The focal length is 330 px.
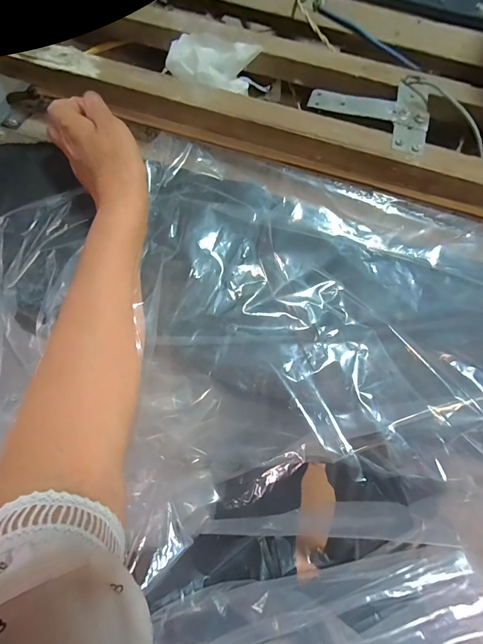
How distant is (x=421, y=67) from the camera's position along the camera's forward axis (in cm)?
39.9

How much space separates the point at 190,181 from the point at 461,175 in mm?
267

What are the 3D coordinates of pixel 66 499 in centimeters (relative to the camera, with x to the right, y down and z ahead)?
(-11.4, 11.5, 21.5)

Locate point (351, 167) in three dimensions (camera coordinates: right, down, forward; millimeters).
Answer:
(111, -156, 335)

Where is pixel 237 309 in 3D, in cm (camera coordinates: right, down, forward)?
(-0.4, -1.2, 31.8)

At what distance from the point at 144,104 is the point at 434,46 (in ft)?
1.133

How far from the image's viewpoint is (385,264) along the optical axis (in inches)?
12.53

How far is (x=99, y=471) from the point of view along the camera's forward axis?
241mm

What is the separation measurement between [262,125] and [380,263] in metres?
0.176

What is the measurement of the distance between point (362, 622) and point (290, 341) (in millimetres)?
225

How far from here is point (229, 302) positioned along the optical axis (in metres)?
0.318

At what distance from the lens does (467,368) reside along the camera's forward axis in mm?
277

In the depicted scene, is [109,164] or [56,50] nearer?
[109,164]

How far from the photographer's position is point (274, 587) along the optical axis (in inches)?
10.82

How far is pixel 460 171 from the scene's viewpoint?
30.9 centimetres

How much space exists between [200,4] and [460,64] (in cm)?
32.3

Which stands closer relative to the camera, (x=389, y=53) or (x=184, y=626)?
(x=184, y=626)

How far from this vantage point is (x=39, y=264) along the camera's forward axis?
32.7 centimetres

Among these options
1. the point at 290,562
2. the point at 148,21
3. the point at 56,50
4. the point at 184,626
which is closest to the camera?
the point at 184,626

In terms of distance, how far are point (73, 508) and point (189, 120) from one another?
0.352 m

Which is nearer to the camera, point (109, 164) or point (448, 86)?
point (109, 164)

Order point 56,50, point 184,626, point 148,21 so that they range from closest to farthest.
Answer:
point 184,626
point 56,50
point 148,21

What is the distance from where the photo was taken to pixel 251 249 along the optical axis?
32.0 centimetres
